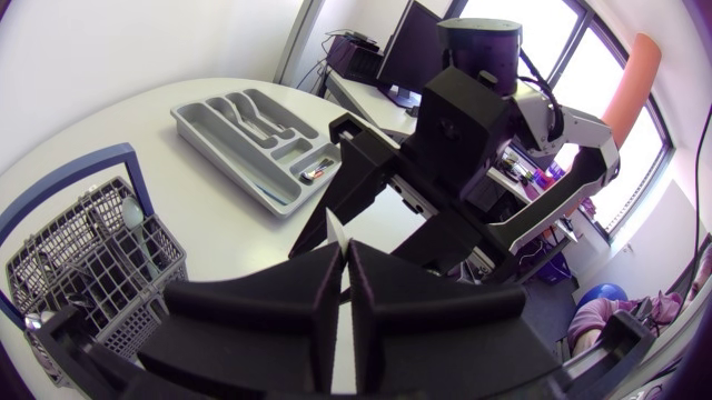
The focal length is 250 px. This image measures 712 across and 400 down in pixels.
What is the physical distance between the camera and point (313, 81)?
143.9 centimetres

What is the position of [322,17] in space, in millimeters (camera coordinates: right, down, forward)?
(-142, -993, 1287)

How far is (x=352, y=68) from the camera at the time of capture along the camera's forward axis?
124.7cm

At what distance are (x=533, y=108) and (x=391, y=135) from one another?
86.4 cm

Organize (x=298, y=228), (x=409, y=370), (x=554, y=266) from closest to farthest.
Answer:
(x=409, y=370), (x=298, y=228), (x=554, y=266)

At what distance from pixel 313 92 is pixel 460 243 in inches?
58.42

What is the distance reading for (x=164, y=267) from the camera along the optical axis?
8.39 inches

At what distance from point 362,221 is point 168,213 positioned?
0.371 m

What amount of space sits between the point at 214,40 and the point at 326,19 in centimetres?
90.0

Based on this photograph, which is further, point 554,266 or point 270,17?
point 554,266

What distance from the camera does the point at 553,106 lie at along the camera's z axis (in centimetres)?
15.2

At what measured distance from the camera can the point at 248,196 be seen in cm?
44.1

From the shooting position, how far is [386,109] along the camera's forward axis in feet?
3.831

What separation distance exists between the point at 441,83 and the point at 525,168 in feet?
6.409

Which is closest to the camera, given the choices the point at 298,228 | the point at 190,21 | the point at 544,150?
the point at 544,150

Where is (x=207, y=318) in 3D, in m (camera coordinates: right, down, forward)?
(-0.025, 0.024, 0.035)

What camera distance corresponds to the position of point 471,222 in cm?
13.7

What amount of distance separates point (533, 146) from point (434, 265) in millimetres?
148

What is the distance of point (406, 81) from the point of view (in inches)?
48.35

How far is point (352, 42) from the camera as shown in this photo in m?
1.191

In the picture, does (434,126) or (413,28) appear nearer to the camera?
(434,126)

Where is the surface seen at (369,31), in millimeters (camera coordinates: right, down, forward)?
(201, -1239, 1816)

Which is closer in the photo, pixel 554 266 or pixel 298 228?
pixel 298 228
